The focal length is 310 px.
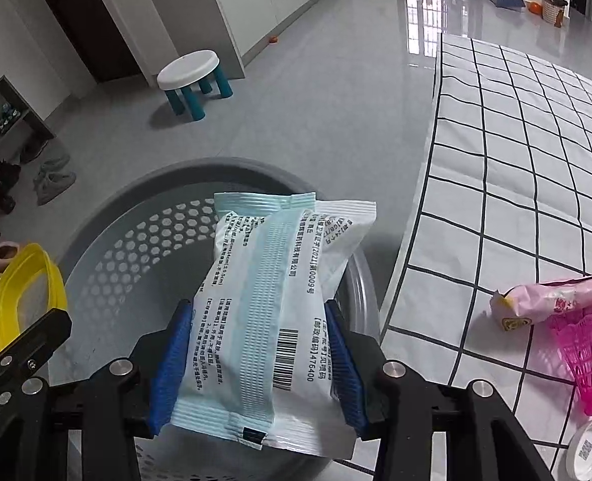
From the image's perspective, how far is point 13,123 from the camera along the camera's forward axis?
1179 mm

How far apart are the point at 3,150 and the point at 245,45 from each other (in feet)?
5.883

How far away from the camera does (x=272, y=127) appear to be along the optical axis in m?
1.011

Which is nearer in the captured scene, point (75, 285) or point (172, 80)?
point (75, 285)

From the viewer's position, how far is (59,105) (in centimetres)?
166.9

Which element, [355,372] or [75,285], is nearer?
[355,372]

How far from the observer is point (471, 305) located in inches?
6.24

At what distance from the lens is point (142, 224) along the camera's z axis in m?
0.265

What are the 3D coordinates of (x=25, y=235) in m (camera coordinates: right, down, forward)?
(-1.217, -0.022, 1.004)

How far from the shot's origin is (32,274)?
0.492 ft

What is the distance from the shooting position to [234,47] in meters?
1.117

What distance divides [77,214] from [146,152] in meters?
0.373

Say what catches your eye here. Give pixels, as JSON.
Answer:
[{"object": "checked table", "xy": [533, 177]}, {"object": "white cap", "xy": [588, 448]}, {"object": "pink wrapper", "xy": [558, 297]}]

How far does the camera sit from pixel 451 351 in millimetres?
148

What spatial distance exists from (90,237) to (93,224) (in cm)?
1.3

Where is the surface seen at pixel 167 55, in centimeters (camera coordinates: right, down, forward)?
(-60.7, -92.5, 123.4)

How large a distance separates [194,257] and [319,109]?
34.69 inches

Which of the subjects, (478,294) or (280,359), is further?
(478,294)
